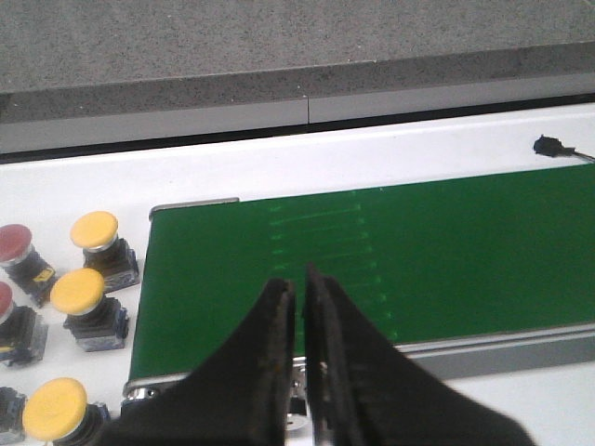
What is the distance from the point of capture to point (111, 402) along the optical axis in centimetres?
36.3

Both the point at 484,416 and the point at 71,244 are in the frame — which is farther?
the point at 71,244

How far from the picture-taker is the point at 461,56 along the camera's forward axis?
1.689 ft

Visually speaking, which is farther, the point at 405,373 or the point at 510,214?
the point at 510,214

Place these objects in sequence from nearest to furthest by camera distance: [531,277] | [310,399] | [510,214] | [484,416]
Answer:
1. [484,416]
2. [310,399]
3. [531,277]
4. [510,214]

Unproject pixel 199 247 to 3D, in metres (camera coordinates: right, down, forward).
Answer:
(-0.081, 0.037, 0.375)

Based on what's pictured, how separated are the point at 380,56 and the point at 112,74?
297mm

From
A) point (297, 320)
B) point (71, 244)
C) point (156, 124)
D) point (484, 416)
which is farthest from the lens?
point (156, 124)

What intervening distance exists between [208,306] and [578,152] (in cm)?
44.8

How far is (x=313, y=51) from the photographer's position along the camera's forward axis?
0.523 m

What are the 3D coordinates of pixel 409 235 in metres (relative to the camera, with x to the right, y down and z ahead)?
(0.091, 0.027, 0.375)

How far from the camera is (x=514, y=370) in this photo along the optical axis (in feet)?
1.180

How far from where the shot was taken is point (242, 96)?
1.717ft

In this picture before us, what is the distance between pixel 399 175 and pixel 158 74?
289mm

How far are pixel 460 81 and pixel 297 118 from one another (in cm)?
19.9

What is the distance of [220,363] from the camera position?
0.076 meters

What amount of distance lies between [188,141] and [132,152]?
0.068 metres

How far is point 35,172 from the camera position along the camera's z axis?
0.544m

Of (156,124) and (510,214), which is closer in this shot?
(510,214)

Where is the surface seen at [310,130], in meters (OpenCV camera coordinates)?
(0.015, -0.092, 0.584)

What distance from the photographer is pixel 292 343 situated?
0.110 meters

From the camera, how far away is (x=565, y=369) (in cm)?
36.5

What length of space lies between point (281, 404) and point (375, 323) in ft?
0.842
